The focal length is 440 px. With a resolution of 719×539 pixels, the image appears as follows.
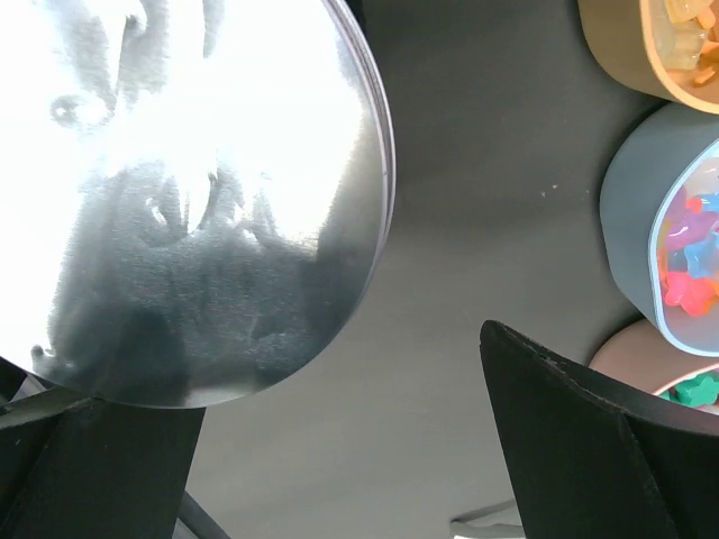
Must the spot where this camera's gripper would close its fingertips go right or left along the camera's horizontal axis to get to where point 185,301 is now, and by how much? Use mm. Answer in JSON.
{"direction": "left", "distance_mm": 27}

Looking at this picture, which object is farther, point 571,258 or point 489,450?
point 489,450

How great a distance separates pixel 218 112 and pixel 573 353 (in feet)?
0.718

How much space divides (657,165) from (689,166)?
1.2 cm

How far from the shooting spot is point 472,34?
151 mm

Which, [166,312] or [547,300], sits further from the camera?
[547,300]

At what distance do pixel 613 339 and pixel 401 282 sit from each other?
0.113 metres

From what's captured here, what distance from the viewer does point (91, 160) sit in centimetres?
6.8

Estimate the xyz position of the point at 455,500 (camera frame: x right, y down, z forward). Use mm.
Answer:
(64, 151, 290)

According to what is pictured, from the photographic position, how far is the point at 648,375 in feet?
0.635

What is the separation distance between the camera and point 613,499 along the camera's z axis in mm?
73

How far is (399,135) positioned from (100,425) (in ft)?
0.442

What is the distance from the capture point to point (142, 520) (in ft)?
0.319

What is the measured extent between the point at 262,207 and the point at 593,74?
147mm

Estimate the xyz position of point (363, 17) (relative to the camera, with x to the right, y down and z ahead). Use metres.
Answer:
(0.001, -0.086, 0.146)

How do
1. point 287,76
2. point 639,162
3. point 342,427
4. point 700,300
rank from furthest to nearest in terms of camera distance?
point 342,427 > point 700,300 > point 639,162 > point 287,76

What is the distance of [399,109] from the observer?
163 mm

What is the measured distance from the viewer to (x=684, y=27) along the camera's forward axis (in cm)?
14.1

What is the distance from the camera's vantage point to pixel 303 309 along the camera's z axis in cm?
8.2

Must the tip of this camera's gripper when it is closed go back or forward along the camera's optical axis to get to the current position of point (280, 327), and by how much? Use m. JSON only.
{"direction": "back", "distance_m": 0.066}

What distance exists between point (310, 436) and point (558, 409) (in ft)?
0.599

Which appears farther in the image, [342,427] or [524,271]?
[342,427]

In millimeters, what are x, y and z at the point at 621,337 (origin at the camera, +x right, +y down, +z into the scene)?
(129, 32, 215)

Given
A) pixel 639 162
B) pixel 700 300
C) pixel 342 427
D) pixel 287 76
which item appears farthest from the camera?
pixel 342 427

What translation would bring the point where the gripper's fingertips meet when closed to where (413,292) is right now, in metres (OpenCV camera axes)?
(0.029, -0.011, 0.055)

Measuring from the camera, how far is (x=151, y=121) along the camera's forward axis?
0.068 metres

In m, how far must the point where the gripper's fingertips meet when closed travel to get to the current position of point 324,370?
0.083
